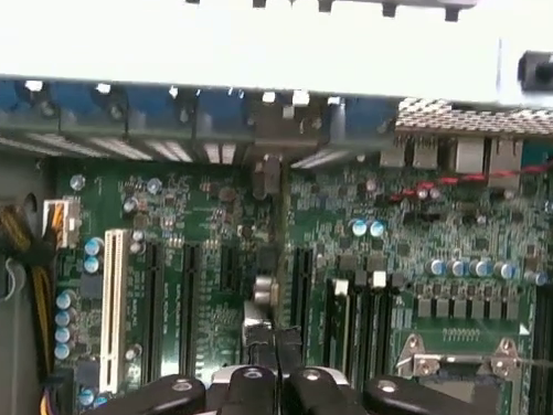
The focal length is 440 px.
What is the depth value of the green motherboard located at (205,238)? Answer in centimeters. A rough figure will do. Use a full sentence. The green motherboard located at (205,238) appears at a camera distance of 24 cm.
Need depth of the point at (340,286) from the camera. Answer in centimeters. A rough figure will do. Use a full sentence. The estimated depth of the point at (340,286) from the camera is 23 cm.
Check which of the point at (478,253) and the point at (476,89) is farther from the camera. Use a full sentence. Between the point at (478,253) and the point at (476,89), the more distant from the lens is the point at (478,253).
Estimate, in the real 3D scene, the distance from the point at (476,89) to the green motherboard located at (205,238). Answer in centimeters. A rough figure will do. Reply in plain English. Straight-line distance, the point at (476,89) to the green motherboard located at (205,238): 17 cm.
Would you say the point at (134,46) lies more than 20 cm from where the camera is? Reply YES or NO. NO
